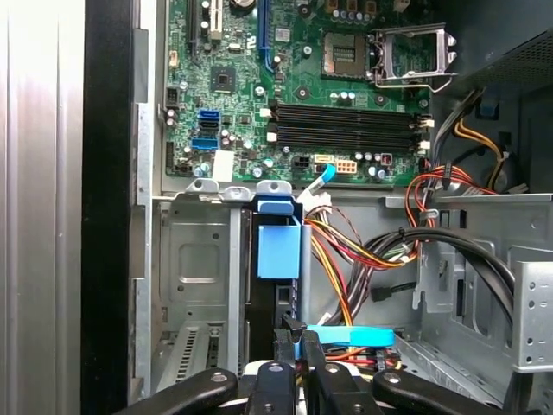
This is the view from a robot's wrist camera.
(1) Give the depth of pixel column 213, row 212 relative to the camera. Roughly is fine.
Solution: 315 mm
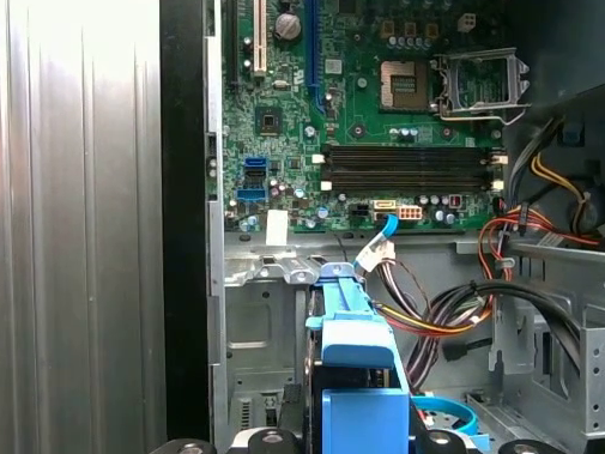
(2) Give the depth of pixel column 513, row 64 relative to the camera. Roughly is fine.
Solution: 367 mm
